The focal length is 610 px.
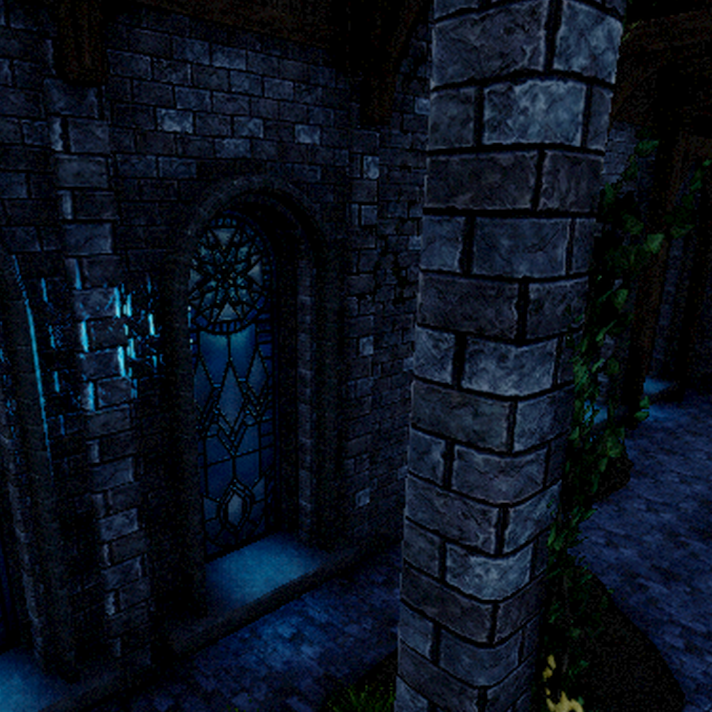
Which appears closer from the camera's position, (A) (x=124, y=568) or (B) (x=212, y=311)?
(A) (x=124, y=568)

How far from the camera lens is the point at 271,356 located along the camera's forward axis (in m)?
6.69

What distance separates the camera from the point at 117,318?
4.87m

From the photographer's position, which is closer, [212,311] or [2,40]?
[2,40]

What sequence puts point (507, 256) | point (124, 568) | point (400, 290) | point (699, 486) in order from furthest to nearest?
point (699, 486), point (400, 290), point (124, 568), point (507, 256)

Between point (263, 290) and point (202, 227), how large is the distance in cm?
148

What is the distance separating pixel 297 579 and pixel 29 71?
520 cm

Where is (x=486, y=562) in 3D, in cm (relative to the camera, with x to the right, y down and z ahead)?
(47, 76, 221)

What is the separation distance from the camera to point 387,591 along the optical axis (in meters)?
7.30

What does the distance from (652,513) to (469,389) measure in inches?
345

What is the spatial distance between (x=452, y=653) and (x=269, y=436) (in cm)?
471

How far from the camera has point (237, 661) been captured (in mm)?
6029

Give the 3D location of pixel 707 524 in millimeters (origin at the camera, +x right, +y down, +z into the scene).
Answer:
(5236, 2547, 9197)

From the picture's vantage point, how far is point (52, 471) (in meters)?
4.50

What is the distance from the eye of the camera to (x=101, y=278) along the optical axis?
4728 millimetres

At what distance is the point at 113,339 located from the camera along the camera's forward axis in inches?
192

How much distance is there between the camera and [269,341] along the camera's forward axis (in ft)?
21.8

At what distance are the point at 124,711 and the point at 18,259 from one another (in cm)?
412

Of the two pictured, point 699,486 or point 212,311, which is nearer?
point 212,311

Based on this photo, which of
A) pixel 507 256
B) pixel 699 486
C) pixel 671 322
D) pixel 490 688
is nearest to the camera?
pixel 507 256

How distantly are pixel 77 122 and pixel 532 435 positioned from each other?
3.99 metres

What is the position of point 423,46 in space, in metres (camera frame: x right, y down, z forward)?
(0.72, -3.38, 6.99)

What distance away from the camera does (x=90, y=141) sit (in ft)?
14.8
